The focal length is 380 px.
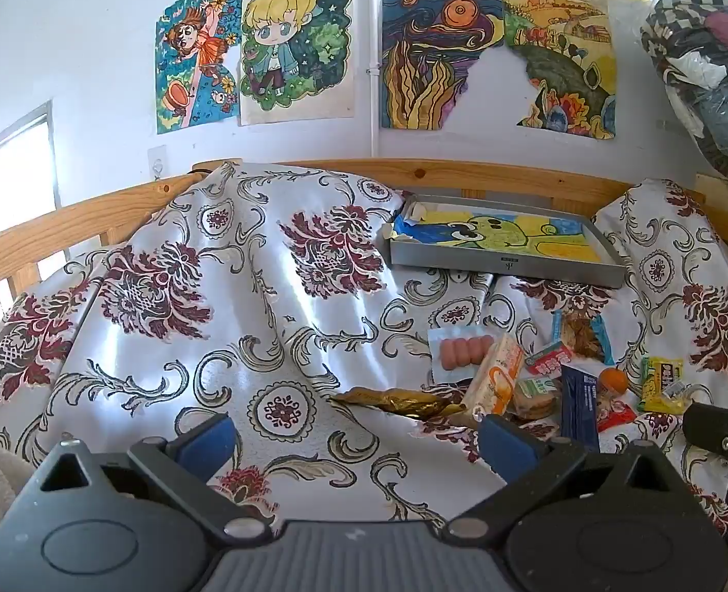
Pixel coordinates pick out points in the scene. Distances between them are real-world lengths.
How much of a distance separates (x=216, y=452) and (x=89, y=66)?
1.25 metres

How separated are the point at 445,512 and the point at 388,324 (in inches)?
10.78

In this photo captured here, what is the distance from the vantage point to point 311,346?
1.221ft

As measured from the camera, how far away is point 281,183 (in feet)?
1.94

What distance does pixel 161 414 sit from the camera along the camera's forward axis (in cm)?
27.5

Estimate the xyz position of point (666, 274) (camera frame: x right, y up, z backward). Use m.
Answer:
(0.452, 0.043, -0.440)

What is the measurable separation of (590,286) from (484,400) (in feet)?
0.97

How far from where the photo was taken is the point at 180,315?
0.39 metres

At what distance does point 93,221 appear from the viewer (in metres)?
0.45

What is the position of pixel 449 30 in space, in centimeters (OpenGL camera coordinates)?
(18.1, 56.8, -65.2)

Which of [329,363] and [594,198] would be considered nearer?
[329,363]

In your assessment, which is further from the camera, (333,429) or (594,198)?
(594,198)

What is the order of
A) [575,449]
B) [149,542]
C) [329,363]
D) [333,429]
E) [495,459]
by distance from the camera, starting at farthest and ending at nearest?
[329,363] > [333,429] > [495,459] > [575,449] > [149,542]

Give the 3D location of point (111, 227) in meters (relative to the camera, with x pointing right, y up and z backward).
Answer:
(-0.389, 0.115, -0.493)

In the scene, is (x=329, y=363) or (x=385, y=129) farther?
(x=385, y=129)

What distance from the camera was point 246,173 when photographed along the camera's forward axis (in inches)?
23.36

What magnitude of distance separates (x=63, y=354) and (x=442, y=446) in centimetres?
32.1

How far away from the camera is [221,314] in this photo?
1.398 ft

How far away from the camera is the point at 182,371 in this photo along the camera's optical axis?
0.32 meters

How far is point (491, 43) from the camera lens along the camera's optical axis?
65.0cm

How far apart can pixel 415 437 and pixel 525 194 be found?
0.60 m

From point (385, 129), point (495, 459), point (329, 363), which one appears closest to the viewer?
point (495, 459)

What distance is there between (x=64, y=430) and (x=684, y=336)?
655 millimetres
